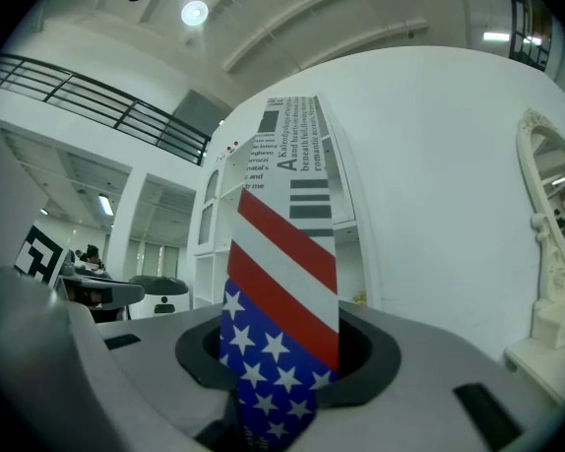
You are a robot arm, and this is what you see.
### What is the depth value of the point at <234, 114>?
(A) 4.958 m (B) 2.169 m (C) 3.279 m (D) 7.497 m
B

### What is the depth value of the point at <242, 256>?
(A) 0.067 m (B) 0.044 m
A

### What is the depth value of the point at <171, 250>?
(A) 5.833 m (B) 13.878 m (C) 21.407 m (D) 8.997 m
A

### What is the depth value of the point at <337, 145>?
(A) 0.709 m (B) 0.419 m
B

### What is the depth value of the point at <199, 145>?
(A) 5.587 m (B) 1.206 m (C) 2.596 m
C

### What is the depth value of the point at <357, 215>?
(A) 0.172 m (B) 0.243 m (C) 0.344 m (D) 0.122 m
C

